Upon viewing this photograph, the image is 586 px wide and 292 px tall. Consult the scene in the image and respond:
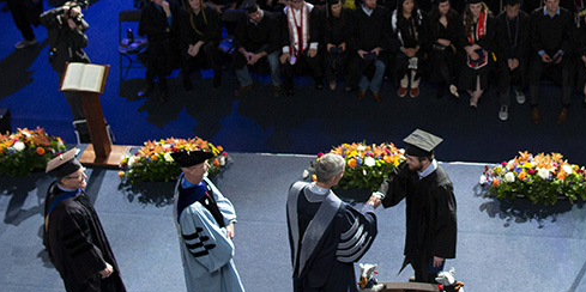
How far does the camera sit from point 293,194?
19.3 feet

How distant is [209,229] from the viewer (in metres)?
6.00

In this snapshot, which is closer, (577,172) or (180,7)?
(577,172)

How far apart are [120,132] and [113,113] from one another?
1.50ft

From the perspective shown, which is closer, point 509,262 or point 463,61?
point 509,262

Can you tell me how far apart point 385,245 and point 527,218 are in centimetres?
127

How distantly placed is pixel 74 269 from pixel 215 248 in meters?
0.95

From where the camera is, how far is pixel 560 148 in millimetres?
9140

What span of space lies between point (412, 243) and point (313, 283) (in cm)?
93

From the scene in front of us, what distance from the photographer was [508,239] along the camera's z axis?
289 inches

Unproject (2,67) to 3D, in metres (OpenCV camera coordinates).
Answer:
(-3.45, -0.94, 11.68)

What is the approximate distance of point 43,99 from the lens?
432 inches

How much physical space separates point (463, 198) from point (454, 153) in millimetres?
1440

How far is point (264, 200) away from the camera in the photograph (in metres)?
8.12

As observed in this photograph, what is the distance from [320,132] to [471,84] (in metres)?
1.75

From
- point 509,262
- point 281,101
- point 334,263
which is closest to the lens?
point 334,263

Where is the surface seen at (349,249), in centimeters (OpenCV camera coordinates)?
(37, 67, 584)

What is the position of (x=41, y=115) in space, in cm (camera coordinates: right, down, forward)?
(-275, -33, 1065)

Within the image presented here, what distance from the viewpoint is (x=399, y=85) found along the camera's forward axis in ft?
34.1

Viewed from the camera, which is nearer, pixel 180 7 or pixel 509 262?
pixel 509 262

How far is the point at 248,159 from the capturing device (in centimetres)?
873

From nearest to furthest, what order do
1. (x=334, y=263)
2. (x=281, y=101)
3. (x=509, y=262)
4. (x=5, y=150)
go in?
1. (x=334, y=263)
2. (x=509, y=262)
3. (x=5, y=150)
4. (x=281, y=101)

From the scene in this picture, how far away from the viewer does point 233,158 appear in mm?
8791
